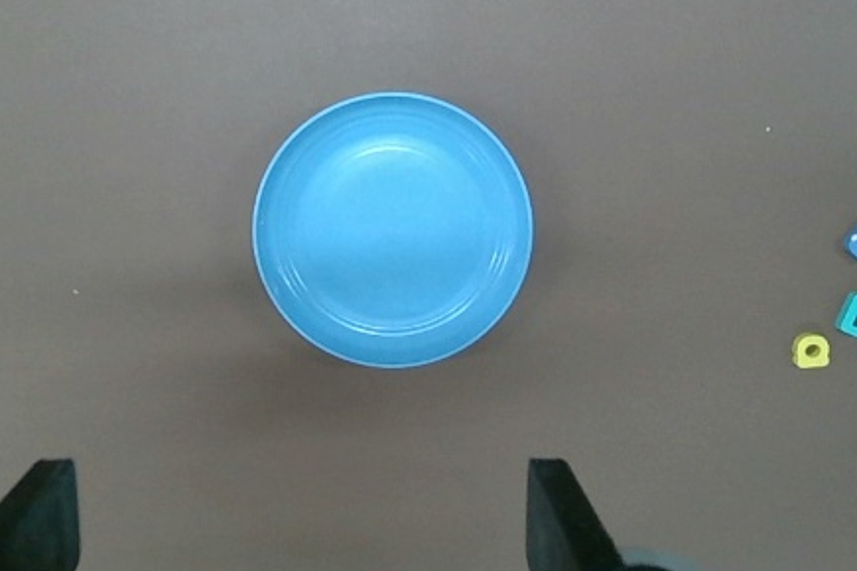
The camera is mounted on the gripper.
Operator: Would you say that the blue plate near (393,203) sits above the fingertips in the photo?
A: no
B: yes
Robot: B: yes
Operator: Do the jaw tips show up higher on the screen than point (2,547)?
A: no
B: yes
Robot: B: yes
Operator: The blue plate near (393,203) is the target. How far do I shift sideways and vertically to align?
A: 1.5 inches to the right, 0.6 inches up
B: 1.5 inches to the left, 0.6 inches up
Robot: A: 1.5 inches to the right, 0.6 inches up
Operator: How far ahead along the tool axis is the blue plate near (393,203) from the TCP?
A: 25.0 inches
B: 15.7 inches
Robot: B: 15.7 inches
